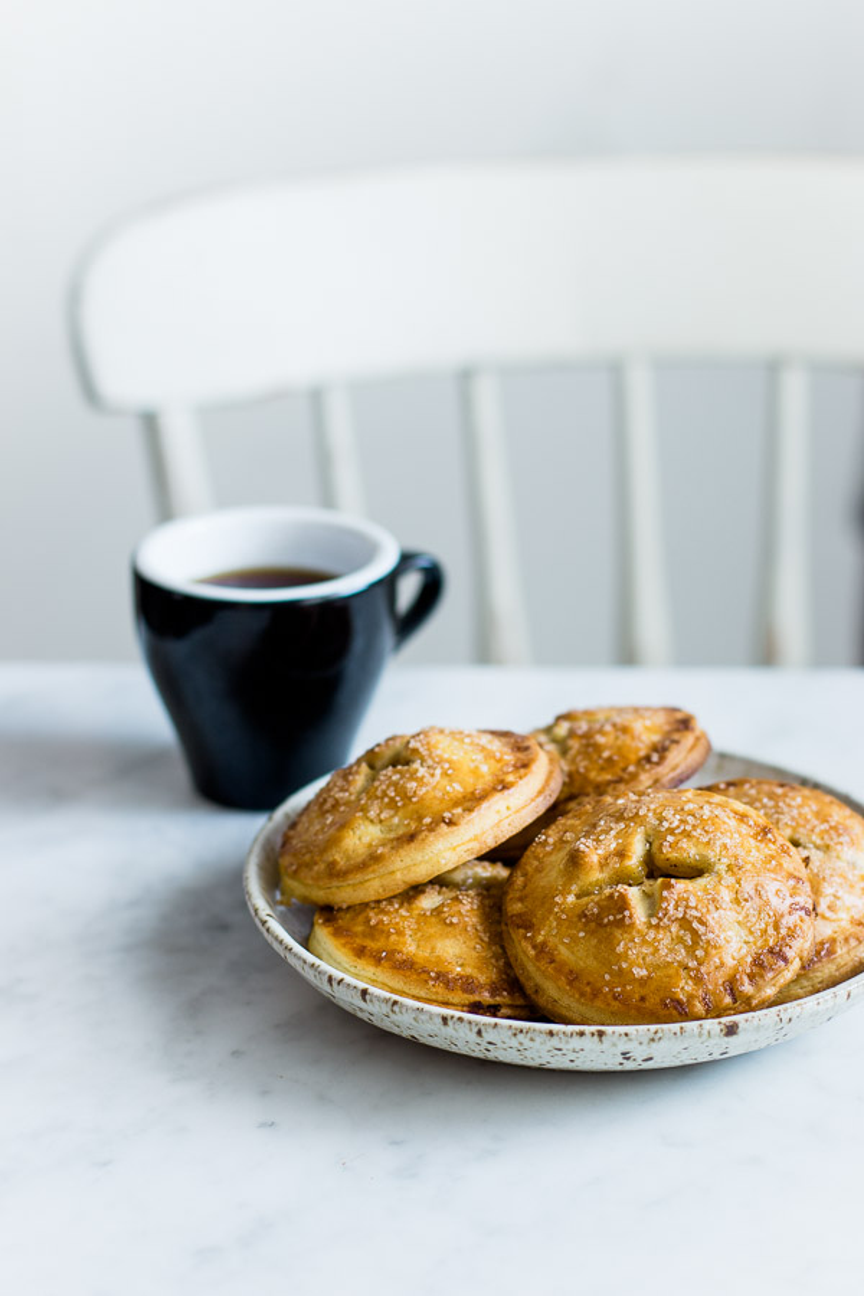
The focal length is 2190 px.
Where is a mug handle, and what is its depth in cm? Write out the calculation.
Location: (422, 594)
Edges: (401, 647), (425, 553)
Size in the image = sqrt((425 - 401)^2 + (647 - 553)^2) = 97 px
Real size: about 3.3 cm
Distance from the camera = focal length * real size / size in the image = 2190 * 3.3 / 97 = 74.5 cm
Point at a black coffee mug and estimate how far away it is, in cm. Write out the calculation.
Location: (272, 641)
Edges: (200, 791), (333, 511)
Size in the image = sqrt((333 - 200)^2 + (791 - 511)^2) = 310 px
Real size: about 9.8 cm
Distance from the camera = focal length * real size / size in the image = 2190 * 9.8 / 310 = 69.2 cm
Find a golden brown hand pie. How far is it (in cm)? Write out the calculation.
Location: (657, 912)
Edges: (504, 923), (810, 897)
Size in the image = sqrt((810 - 504)^2 + (923 - 897)^2) = 307 px
Real size: about 7.7 cm
Distance from the camera = focal length * real size / size in the image = 2190 * 7.7 / 307 = 54.9 cm
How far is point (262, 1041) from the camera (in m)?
0.591
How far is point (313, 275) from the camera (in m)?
0.892
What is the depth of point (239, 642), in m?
0.675
